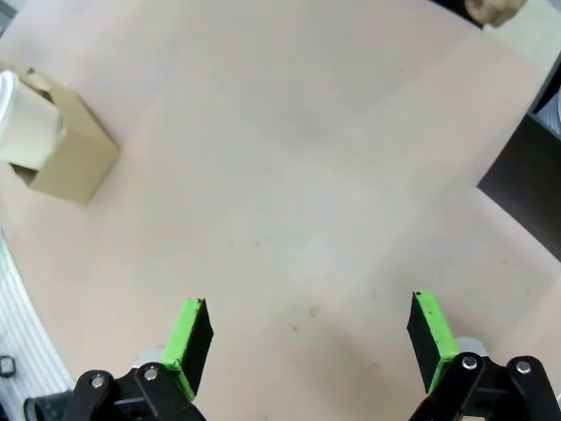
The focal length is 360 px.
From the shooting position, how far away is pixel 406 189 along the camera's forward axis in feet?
0.957

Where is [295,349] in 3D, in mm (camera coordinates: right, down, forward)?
(13, 120, 295)

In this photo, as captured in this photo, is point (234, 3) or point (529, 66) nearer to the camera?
point (529, 66)

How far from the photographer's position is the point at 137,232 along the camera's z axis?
1.207ft

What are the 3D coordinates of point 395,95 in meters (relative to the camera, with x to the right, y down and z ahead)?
(0.106, -0.107, 0.310)

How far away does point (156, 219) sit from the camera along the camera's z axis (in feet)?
1.192

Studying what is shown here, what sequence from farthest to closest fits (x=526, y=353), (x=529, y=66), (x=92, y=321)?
1. (x=92, y=321)
2. (x=529, y=66)
3. (x=526, y=353)

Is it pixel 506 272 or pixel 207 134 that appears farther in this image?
pixel 207 134

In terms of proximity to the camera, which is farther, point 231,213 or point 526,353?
point 231,213

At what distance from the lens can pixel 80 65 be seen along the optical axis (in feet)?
1.541

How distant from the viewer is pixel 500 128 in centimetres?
27.4

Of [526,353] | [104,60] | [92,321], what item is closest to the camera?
[526,353]

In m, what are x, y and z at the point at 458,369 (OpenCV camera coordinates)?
(0.051, 0.045, 0.087)

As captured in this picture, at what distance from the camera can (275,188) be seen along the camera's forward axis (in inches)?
12.94

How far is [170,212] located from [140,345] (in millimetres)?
145

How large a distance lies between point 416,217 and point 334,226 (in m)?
0.070

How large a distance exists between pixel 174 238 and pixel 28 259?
0.275m

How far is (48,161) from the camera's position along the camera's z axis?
319mm

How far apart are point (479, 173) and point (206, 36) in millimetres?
337

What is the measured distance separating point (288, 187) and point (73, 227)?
285 mm

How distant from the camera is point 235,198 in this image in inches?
13.36

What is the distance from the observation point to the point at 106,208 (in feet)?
1.279

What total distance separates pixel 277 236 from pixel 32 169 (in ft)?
0.922
